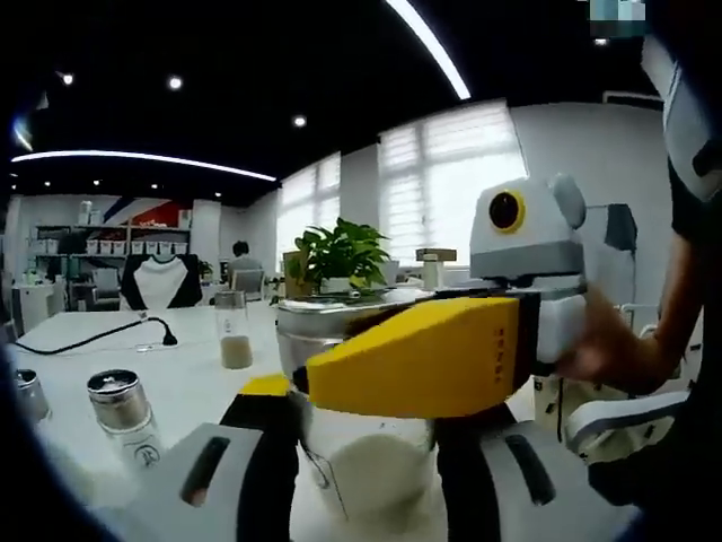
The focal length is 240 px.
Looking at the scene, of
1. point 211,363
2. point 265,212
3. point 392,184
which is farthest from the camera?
point 265,212

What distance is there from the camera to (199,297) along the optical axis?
90.3 centimetres

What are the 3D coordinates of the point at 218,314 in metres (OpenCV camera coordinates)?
(-0.232, 0.070, 0.308)

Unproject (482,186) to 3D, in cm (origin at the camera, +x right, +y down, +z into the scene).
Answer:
(112.1, -81.1, 204.9)

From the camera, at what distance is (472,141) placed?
2.072 m

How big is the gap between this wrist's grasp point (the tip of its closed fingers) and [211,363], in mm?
347

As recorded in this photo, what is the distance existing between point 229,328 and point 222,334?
0.018 m

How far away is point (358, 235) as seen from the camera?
0.918 m

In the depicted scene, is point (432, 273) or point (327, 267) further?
point (432, 273)

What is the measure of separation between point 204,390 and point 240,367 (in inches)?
3.50

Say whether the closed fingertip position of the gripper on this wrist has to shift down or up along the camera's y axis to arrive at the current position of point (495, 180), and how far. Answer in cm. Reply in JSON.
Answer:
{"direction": "up", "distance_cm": 91.9}

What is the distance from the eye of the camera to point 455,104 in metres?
2.123

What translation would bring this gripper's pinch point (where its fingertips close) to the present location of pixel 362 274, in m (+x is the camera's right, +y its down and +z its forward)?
(-0.021, -0.028, 0.821)

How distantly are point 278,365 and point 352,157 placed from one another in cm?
316.4

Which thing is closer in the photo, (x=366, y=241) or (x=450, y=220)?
(x=366, y=241)

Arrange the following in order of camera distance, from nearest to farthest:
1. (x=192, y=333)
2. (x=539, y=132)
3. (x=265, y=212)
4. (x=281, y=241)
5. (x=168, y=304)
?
(x=192, y=333) → (x=168, y=304) → (x=539, y=132) → (x=281, y=241) → (x=265, y=212)

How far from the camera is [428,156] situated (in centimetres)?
239.0

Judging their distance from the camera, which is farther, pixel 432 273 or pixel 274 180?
pixel 274 180

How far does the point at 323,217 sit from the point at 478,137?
238.9 cm

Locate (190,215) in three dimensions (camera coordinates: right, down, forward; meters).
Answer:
(-3.709, -1.122, 3.804)

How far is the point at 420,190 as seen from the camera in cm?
247.1

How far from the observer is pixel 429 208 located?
2413mm

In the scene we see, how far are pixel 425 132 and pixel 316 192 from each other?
1915mm

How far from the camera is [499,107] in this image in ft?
5.978

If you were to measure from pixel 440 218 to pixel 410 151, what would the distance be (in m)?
0.912

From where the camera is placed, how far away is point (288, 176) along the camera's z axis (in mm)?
4023

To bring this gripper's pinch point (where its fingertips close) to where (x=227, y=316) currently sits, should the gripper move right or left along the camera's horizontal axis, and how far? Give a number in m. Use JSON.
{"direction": "left", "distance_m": 0.212}
